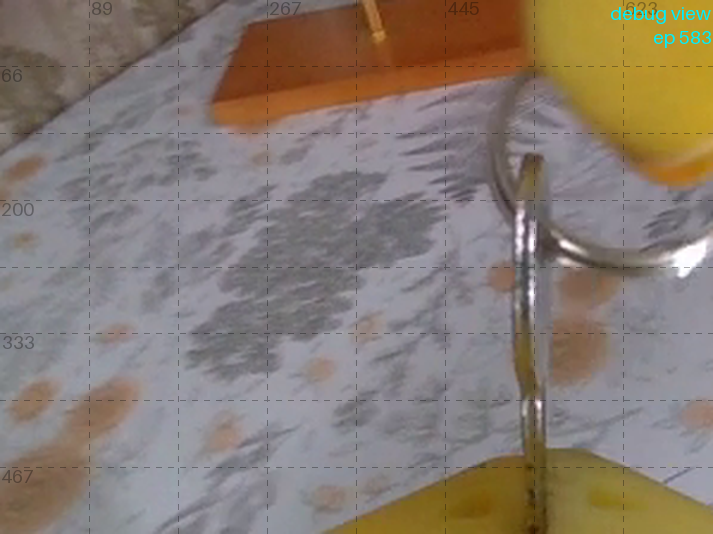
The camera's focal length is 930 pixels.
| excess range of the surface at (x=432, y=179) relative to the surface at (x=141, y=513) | 120 millimetres. |
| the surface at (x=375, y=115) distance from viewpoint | 578 millimetres. |
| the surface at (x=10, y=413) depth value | 456 millimetres. |
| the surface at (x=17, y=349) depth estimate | 493 millimetres. |
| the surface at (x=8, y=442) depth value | 440 millimetres. |
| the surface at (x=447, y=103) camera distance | 564 millimetres. |
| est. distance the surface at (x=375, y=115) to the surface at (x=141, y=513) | 284 millimetres. |
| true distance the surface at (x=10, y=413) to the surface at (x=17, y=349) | 46 millimetres. |
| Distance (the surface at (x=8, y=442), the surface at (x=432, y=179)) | 233 millimetres. |
